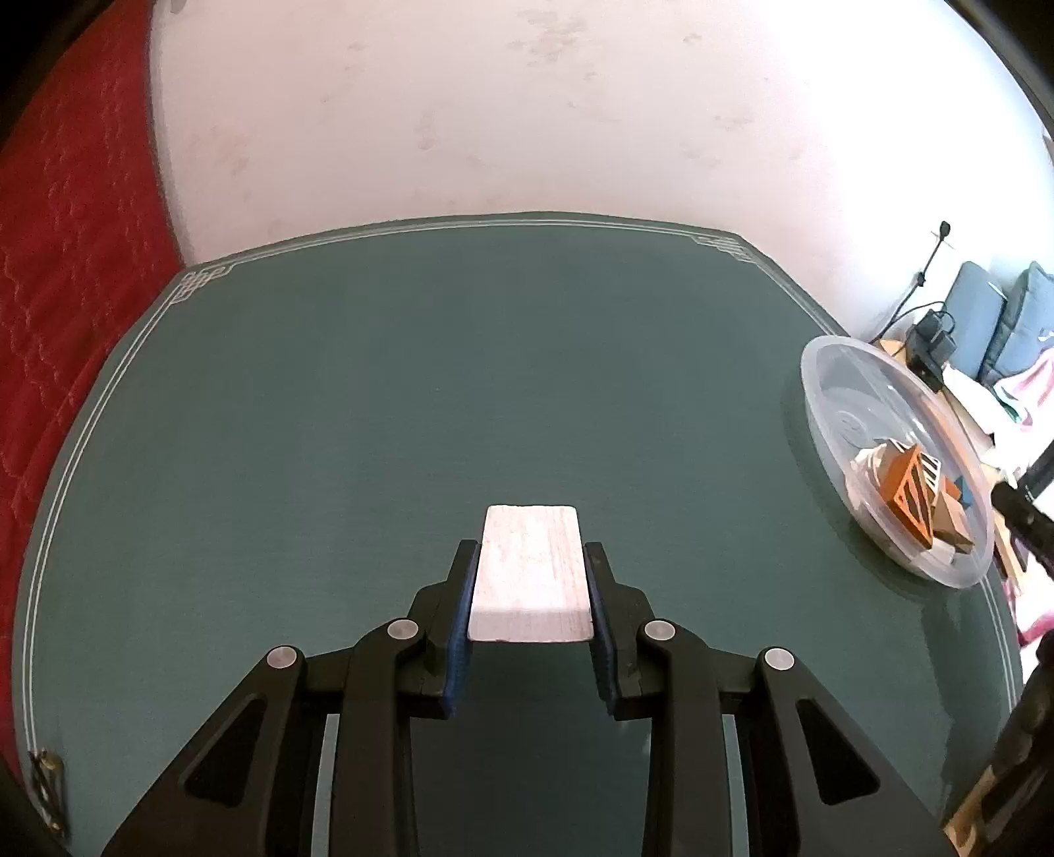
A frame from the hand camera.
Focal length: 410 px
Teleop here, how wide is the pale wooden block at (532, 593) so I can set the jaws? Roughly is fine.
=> 3cm
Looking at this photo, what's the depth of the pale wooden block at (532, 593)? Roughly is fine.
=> 9cm
